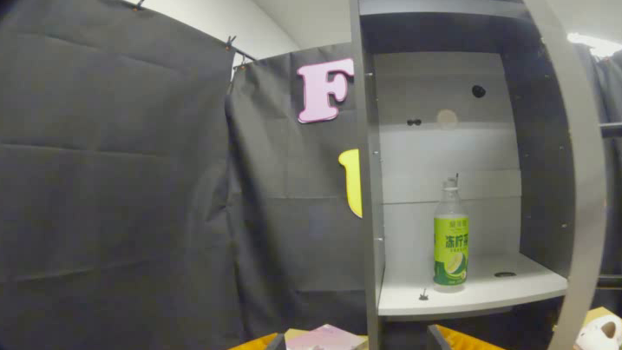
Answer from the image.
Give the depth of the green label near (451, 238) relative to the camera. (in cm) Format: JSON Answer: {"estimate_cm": 44.9}
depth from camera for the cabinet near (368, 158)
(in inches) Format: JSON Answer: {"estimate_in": 17.3}
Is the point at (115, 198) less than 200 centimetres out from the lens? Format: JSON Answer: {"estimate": true}
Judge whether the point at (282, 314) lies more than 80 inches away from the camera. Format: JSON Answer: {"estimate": false}
